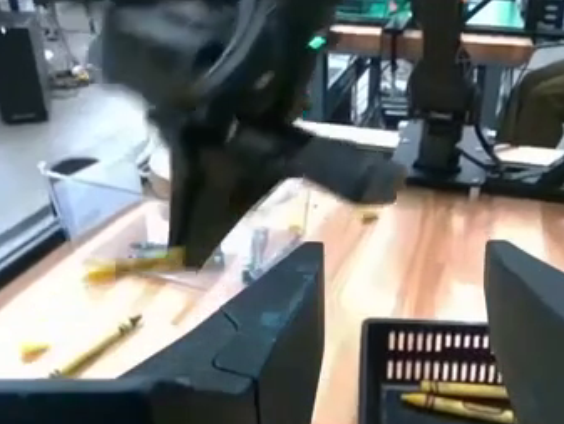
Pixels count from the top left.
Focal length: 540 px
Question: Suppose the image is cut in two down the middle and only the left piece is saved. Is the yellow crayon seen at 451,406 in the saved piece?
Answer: no

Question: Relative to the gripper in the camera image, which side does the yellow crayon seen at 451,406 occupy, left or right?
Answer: right

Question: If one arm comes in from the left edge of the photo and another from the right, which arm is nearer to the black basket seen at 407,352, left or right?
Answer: right

